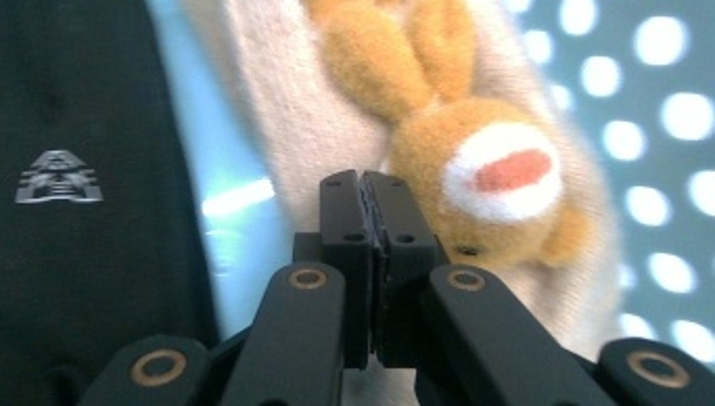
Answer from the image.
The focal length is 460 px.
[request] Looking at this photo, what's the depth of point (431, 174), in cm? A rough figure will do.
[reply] 8 cm
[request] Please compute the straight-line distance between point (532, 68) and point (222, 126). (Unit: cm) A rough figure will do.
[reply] 8 cm
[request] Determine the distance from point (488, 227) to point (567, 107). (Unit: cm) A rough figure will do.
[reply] 5 cm
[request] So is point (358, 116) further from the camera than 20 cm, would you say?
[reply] no
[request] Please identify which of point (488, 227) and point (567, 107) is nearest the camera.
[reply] point (488, 227)
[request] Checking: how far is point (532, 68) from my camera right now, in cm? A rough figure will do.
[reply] 11 cm
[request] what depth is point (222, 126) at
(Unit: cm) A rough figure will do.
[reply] 12 cm
